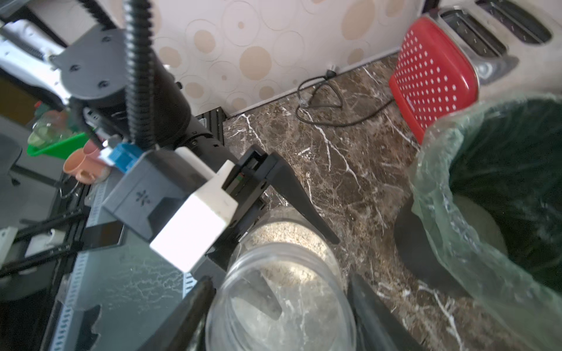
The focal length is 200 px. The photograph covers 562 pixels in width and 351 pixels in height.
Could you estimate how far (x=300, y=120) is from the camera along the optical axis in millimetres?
608

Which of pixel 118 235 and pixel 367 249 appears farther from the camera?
pixel 118 235

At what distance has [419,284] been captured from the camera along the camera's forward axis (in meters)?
0.366

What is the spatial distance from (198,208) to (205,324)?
0.045 metres

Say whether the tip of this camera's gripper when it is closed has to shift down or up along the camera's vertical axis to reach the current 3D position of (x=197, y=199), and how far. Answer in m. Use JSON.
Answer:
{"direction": "up", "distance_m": 0.041}

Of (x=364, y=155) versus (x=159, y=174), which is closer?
(x=159, y=174)

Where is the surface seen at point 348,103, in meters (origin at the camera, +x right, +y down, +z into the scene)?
(0.205, -0.198, 0.590)

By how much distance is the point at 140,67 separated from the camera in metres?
0.087

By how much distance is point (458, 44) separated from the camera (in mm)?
340

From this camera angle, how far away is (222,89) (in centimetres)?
67.9

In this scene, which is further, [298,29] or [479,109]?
[298,29]

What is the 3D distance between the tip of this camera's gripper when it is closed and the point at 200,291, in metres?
0.037

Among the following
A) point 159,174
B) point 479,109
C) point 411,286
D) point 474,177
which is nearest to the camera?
point 159,174

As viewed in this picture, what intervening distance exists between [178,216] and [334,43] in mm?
719

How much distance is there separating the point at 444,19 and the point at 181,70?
0.657 meters

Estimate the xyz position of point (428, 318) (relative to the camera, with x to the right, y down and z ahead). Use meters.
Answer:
(0.260, 0.235, 0.343)

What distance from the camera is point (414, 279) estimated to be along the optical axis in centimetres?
37.1

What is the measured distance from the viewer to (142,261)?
0.530 metres

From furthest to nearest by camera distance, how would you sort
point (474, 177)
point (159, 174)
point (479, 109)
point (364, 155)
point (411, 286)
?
point (364, 155), point (411, 286), point (474, 177), point (479, 109), point (159, 174)

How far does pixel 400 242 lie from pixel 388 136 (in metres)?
0.253

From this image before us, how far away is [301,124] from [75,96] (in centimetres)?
52.9

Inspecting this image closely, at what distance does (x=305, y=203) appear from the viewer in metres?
0.162

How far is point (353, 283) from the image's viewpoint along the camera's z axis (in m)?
0.085

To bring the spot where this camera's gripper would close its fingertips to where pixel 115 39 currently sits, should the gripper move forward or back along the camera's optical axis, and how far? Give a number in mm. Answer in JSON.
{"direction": "forward", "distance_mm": 37}

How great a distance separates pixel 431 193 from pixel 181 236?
0.783 feet

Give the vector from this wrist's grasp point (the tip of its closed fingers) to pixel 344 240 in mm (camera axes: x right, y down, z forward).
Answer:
(140, 85, 336)

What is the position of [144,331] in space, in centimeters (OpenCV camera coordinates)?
(-31.4, 33.9, 45.3)
